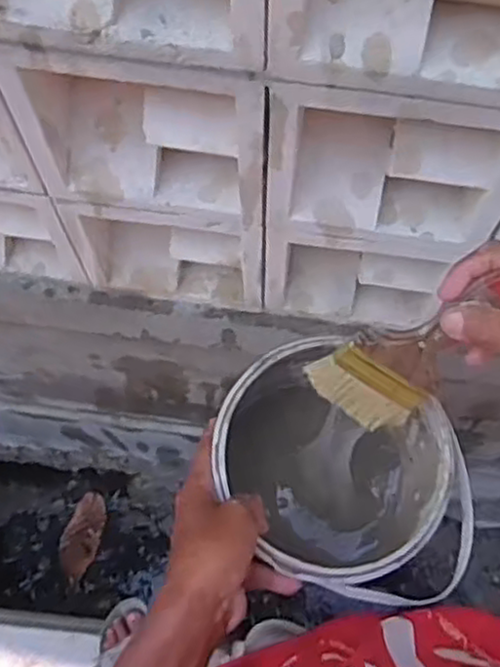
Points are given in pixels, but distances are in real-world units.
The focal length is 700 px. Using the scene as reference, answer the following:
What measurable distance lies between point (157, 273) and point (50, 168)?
21.7cm

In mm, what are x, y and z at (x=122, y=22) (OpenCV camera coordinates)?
(-84, -205, 441)

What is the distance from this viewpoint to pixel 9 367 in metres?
1.159

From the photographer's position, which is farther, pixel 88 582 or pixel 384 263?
pixel 88 582

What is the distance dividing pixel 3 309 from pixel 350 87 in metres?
0.576

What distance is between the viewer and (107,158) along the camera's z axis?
60.7 centimetres

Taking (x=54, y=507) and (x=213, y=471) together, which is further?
(x=54, y=507)

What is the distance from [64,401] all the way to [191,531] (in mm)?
854

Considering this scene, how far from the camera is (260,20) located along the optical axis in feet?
1.327

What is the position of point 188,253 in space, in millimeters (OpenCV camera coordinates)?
(-63, -87, 733)

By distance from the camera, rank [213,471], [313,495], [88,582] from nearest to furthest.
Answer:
[213,471] → [313,495] → [88,582]

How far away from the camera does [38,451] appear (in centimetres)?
156.1

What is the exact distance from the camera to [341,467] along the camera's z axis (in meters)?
0.611

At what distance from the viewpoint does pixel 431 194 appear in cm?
61.4

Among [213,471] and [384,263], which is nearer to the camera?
[213,471]

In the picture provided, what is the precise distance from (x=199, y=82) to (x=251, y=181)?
0.389ft

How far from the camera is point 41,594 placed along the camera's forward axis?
179.8 centimetres

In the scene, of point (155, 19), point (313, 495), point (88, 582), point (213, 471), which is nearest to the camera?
point (155, 19)

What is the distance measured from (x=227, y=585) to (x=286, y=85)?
12.73 inches

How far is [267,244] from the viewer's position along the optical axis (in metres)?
0.663

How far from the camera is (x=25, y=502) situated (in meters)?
1.814

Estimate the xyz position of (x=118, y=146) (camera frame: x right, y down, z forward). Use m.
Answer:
(-0.114, -0.164, 0.600)

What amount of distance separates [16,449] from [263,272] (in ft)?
3.384
